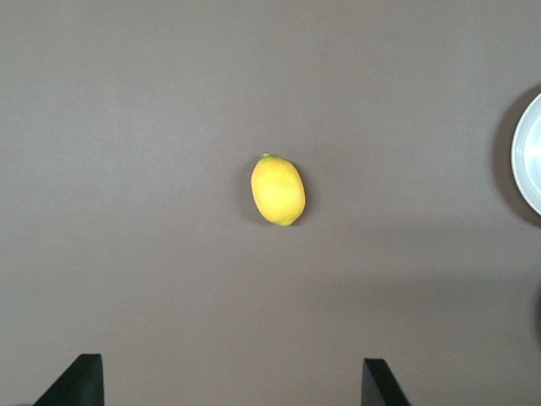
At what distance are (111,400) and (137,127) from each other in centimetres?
38.0

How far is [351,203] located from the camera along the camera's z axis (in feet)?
1.91

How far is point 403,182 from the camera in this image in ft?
1.90

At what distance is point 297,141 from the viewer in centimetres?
57.8

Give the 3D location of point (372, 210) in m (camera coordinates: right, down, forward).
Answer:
(0.134, 0.010, 0.581)

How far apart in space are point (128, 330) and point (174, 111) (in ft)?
0.99

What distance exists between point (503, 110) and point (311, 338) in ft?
1.28

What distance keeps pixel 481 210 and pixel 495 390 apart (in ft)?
0.81

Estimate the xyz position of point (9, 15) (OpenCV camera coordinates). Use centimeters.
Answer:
(-34.5, -24.8, 57.4)

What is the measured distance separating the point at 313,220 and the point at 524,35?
1.169ft

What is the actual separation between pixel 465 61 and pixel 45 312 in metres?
0.65

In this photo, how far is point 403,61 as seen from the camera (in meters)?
0.57

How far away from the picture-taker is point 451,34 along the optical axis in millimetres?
568

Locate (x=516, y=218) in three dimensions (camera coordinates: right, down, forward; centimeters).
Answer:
(32.2, 2.0, 57.9)

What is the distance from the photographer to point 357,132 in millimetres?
576

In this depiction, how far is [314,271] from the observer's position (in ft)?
1.92

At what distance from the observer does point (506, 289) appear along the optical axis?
1.917 feet

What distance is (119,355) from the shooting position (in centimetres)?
59.6
